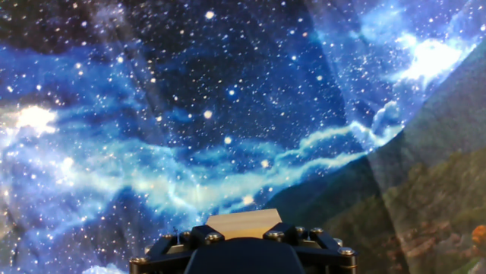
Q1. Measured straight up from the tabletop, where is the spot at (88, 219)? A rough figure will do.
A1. Its height is 0 mm.

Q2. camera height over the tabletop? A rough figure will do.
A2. It's 398 mm up.

